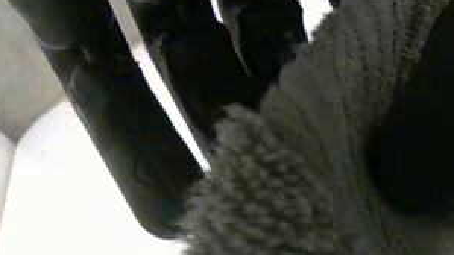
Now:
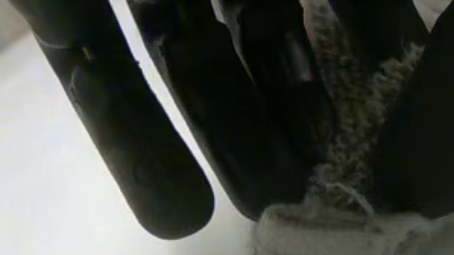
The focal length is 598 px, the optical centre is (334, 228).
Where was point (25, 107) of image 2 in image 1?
[83, 183]
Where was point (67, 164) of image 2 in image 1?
out of view
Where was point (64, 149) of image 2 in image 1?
[126, 239]
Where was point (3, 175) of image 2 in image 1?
[76, 254]
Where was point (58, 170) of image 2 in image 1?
out of view
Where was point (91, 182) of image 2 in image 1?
out of view
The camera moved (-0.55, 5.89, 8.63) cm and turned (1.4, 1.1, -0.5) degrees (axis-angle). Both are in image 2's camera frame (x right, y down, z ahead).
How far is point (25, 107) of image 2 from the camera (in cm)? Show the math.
In image 1: (83, 183)
Lens distortion: small
Without the rotation = (83, 183) rotated by (-1.4, -1.1, 0.5) degrees = (70, 195)
Disparity in y = 195 − 107 = 88 px
Pixels from centre = 195 − 228 = -33 px
Depth = (focal length × move down − pixels from centre × move ahead) ÷ disparity = (598 × 5.89 − (-33) × 8.63) ÷ 88 = (3522.22 − (-284.79)) ÷ 88 = 3807.01 ÷ 88 = 43.3 cm
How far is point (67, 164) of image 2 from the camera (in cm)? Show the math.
In image 1: out of view, so can't triangulate
Depth by eye ≈ 30.0 cm
